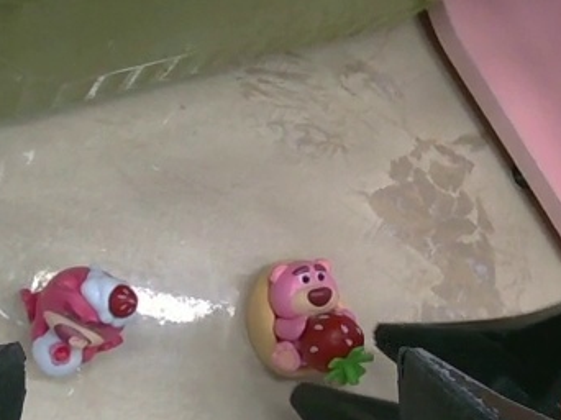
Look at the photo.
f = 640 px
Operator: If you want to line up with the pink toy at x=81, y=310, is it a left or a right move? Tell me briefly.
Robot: Left, as far as I can tell.
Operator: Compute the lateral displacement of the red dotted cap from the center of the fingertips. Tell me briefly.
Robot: Just about 3.9 cm to the left.
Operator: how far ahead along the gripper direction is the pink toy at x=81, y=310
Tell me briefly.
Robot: I'd say 7.4 cm.
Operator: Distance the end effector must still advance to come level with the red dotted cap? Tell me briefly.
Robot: 7.6 cm in the pointing direction.
